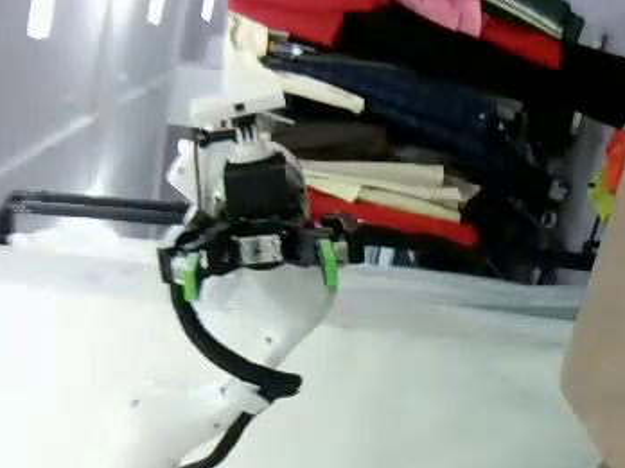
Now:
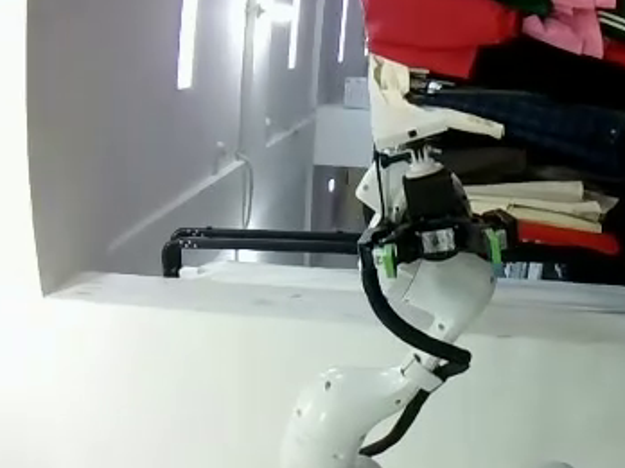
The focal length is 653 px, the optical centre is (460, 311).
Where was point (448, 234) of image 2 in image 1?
[273, 241]
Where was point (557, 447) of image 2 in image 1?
[401, 444]
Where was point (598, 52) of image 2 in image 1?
[475, 30]
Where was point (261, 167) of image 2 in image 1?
[111, 125]
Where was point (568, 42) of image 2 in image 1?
[444, 15]
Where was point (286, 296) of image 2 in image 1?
[119, 271]
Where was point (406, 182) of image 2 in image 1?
[228, 168]
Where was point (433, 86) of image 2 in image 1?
[294, 51]
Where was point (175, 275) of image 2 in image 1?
[5, 242]
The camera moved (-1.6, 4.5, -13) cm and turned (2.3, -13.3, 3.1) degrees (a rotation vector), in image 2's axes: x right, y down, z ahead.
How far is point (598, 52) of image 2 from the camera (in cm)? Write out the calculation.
Match in image 1: (475, 30)
Lens distortion: too large to triangulate
Depth by eye: about 163.6 cm
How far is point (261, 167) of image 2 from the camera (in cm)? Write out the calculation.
Match in image 1: (111, 125)
Lens distortion: too large to triangulate
Depth by eye: about 396.2 cm
